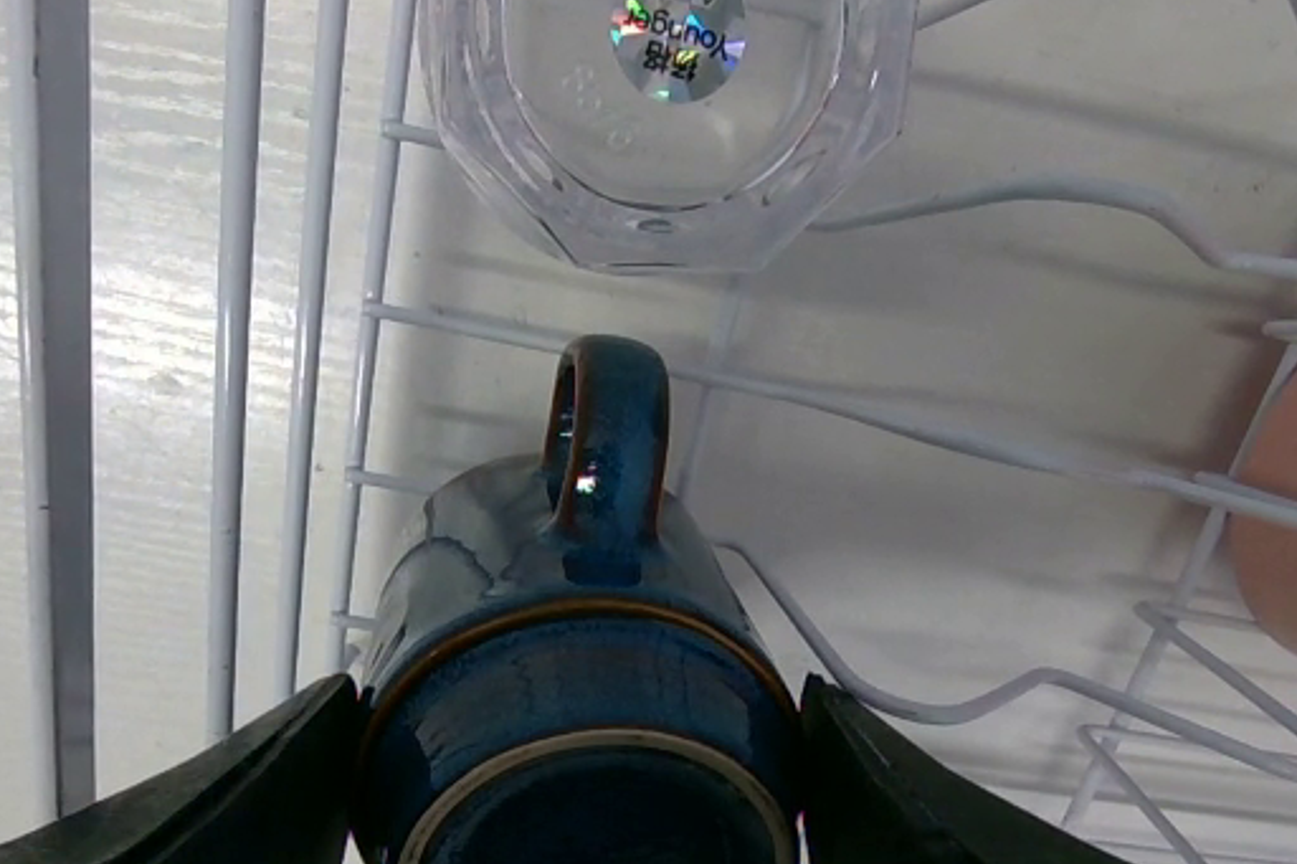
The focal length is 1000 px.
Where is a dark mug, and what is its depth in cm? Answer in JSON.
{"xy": [573, 822], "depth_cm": 11.7}
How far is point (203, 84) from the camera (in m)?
0.17
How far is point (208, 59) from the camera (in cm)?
17.2
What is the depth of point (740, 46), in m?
0.10
